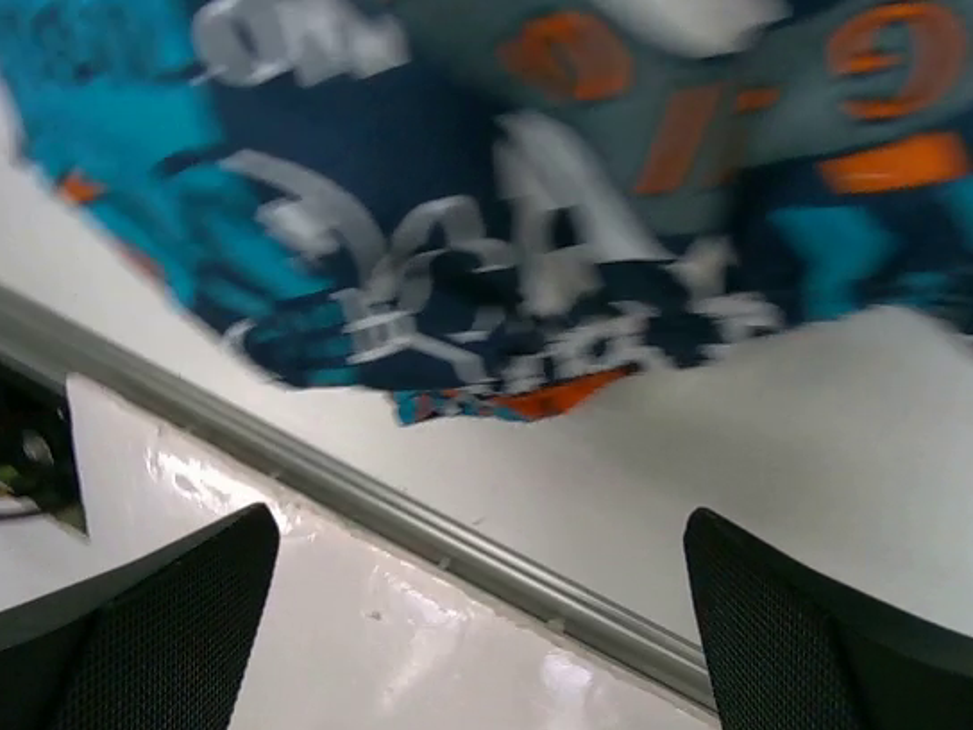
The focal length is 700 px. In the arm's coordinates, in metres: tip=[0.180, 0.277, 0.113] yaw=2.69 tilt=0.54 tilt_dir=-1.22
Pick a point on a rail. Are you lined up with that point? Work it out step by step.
Rail: pixel (473, 560)
Going straight down, the gripper lands at: (616, 346)
Gap right in the picture ≈ -0.056 m
Gap up in the picture ≈ -0.113 m
Picture right, in the arm's axes = (cos(yaw), sin(yaw)) = (cos(2.69), sin(2.69)) = (-0.900, 0.436)
Picture up, in the arm's axes = (-sin(yaw), cos(yaw)) = (-0.436, -0.900)
Move = gap right * picture right + gap up * picture up = -0.056 * (-0.900, 0.436) + (-0.113) * (-0.436, -0.900) = (0.100, 0.077) m
New position = tip + move = (0.180, 0.277) + (0.100, 0.077) = (0.280, 0.354) m
Distance to move = sqrt(0.100^2 + 0.077^2) = 0.126 m
Lined up (within 0.02 m)? 0.126 >= 0.02, so no
